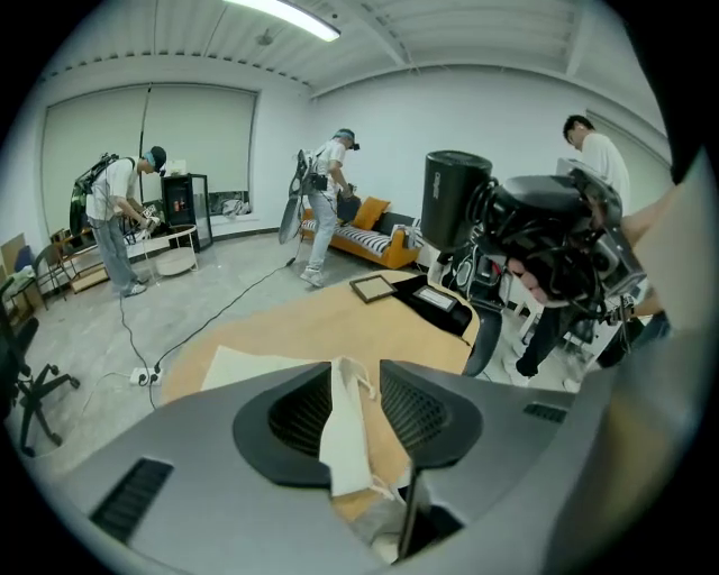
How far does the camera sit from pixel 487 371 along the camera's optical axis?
32.31 inches

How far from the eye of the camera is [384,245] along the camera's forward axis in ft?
5.21

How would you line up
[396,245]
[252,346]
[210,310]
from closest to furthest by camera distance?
[252,346], [210,310], [396,245]

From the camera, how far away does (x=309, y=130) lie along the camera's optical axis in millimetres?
2525

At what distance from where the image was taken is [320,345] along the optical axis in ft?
1.18

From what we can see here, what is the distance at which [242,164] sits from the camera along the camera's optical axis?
217.0 cm

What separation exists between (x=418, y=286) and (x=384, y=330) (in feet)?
0.96

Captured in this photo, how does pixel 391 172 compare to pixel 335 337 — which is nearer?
pixel 335 337

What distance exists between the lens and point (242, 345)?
0.32 meters

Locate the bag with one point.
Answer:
(346,438)

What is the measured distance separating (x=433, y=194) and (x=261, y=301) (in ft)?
4.33

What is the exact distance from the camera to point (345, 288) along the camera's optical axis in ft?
1.92

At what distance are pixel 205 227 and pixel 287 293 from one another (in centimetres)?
197.6

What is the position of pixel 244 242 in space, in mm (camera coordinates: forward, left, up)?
(2351, 1830, 668)

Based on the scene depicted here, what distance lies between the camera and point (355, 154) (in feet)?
7.09

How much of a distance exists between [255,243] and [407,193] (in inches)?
90.84

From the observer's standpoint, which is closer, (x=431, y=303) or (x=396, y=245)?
(x=431, y=303)

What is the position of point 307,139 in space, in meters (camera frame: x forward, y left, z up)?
(2.622, 1.011, 2.811)
